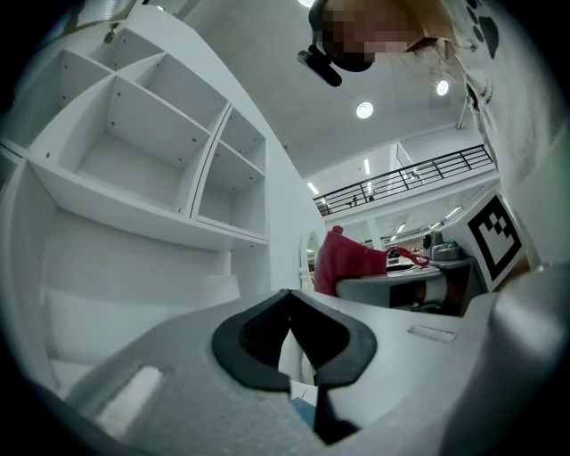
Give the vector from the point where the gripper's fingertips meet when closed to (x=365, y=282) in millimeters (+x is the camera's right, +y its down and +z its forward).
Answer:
(53, -10, -21)

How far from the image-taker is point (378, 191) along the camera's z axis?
3.439 meters

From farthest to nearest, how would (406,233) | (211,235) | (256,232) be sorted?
(406,233) > (256,232) > (211,235)

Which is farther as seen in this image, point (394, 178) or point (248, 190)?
point (394, 178)

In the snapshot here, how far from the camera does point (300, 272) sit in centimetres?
109.2

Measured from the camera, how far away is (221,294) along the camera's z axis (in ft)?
1.123

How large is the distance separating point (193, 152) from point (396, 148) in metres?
5.951

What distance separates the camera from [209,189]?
0.533 meters

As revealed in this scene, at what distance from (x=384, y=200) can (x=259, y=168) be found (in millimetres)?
3807

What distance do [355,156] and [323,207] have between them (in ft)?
6.894

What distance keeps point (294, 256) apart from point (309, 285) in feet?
0.955

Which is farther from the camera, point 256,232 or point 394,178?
point 394,178

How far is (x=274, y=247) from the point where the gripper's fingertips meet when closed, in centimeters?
75.5

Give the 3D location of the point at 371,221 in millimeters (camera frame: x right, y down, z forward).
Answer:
(2332, -125, 3292)

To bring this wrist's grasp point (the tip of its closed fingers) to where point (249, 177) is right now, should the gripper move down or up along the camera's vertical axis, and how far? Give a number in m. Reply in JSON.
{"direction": "up", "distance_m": 0.258}

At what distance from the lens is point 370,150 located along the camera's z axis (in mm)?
3689

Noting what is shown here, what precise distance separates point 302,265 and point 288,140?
447.8 centimetres

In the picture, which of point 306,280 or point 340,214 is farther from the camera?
point 340,214

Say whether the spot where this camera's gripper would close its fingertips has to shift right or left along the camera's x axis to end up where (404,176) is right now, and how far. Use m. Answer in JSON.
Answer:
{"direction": "right", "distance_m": 3.423}

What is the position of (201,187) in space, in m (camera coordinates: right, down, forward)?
(-0.206, -0.094, 0.293)

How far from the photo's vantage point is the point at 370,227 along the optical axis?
10.785 ft

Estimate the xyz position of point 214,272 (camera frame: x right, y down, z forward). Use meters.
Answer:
(-0.298, 0.193, 0.506)

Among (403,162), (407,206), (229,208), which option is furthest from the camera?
(403,162)

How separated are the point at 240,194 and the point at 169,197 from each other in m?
0.301

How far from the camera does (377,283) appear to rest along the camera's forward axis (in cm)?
8.3

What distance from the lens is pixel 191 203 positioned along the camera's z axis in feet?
0.855

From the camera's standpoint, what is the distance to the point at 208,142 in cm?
33.3
